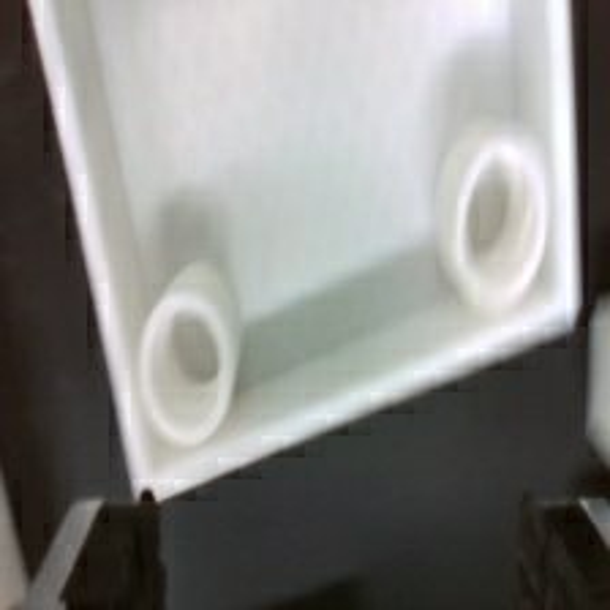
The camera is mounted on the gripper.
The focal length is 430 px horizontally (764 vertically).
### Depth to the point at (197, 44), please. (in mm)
I'd say 163 millimetres.

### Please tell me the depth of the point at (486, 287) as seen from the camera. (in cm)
16.0 centimetres from the camera.

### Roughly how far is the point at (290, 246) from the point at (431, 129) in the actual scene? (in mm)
About 62 millimetres, straight-line.

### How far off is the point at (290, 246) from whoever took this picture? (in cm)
Depth: 17.6 centimetres.

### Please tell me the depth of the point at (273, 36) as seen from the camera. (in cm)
It's about 16.4 centimetres away.

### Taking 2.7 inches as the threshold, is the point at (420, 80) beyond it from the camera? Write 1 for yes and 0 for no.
1

